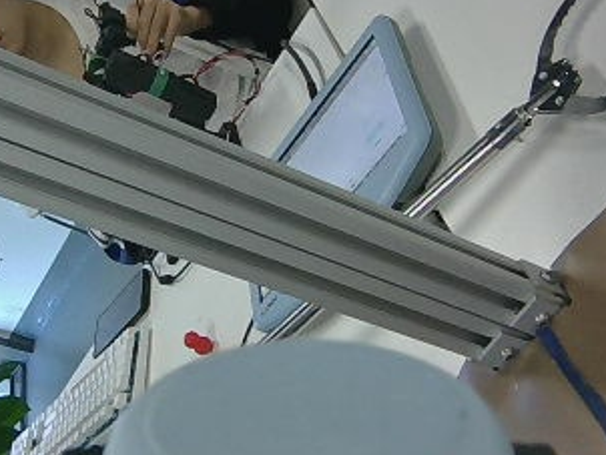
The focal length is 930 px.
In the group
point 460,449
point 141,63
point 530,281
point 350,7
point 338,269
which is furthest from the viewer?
point 141,63

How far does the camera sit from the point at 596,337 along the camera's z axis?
0.55 m

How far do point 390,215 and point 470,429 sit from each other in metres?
0.39

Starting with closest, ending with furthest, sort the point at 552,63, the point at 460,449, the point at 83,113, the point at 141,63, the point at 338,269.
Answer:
the point at 460,449 < the point at 83,113 < the point at 338,269 < the point at 552,63 < the point at 141,63

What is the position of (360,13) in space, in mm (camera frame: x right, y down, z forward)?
(66, -247, 1064)

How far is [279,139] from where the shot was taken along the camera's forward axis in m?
1.12

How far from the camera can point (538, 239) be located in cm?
71.8

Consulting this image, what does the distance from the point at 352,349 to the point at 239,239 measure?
0.34 metres

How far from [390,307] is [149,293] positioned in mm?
830

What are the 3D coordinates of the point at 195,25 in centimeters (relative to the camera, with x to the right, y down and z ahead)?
(-16.3, -30.8, 139.4)

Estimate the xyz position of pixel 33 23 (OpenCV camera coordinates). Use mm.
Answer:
(-442, -335, 1484)

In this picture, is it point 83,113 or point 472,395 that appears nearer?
point 472,395

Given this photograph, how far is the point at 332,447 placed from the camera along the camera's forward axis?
0.12 metres

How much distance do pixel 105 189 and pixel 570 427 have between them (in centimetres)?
29.4

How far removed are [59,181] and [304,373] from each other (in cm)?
31.8

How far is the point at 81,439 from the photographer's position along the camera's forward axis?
50.39 inches

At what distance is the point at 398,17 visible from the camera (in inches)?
39.07

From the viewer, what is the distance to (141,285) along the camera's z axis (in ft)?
4.38

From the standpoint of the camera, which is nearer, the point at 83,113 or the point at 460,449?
the point at 460,449

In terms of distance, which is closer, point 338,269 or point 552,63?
point 338,269

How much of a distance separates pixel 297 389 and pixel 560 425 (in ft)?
1.47

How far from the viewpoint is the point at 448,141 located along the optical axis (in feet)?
2.79

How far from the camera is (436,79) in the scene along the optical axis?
898 millimetres
